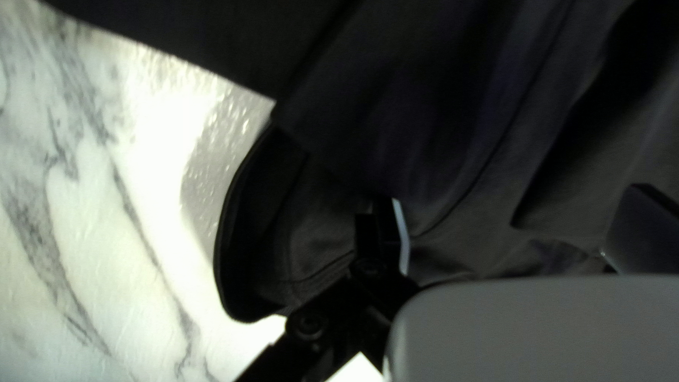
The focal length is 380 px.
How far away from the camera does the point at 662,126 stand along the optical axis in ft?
0.527

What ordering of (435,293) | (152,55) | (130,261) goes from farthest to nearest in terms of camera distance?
1. (130,261)
2. (152,55)
3. (435,293)

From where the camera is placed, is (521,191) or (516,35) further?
(521,191)

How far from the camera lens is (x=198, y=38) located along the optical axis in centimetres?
13.1

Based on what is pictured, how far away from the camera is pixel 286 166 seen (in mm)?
163

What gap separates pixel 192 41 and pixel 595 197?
17.5cm

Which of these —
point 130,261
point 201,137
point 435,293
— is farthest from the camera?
point 130,261

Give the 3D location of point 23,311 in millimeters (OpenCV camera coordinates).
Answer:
(-159, 56, 191)

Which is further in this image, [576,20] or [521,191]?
[521,191]

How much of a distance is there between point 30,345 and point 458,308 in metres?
0.239

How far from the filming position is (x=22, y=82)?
0.132 m

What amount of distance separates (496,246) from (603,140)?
0.065 m

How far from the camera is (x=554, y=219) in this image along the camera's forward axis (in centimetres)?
17.3

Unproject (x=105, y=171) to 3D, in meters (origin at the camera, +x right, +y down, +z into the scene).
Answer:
(-0.096, -0.012, 0.156)

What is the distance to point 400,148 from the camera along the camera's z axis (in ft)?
0.512

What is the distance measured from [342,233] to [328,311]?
0.081 m

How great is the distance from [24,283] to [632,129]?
0.908 feet

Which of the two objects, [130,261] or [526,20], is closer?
[526,20]

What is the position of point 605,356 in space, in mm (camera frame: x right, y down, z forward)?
(43, 25, 62)

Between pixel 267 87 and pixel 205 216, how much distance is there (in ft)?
0.230

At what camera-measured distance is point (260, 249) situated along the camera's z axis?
179 mm

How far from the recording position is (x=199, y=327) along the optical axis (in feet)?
0.723

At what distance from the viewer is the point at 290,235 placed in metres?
0.172
